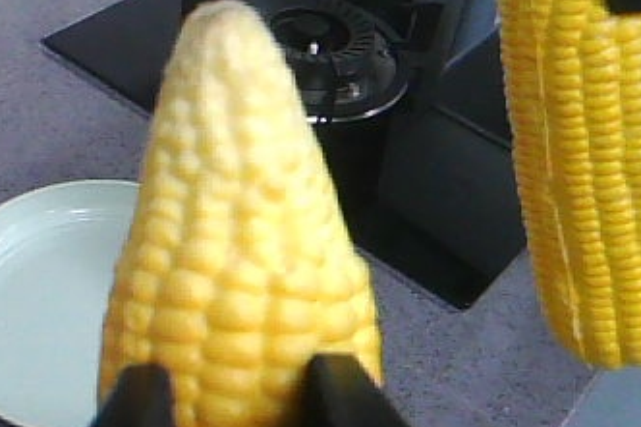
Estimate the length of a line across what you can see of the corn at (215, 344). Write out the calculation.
True span ≈ 3.5 cm
Edges: (103, 344), (379, 344)
Apparent span = 379 - 103 = 276 px
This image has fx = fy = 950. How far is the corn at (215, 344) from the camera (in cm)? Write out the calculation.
Depth = focal length * true span / apparent span = 950 * 3.5 / 276 = 12.0 cm
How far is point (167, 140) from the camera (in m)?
0.119
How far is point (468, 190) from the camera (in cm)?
67.3
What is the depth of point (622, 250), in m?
0.286
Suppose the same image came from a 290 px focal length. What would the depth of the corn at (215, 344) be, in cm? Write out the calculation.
Depth = focal length * true span / apparent span = 290 * 3.5 / 276 = 3.7 cm
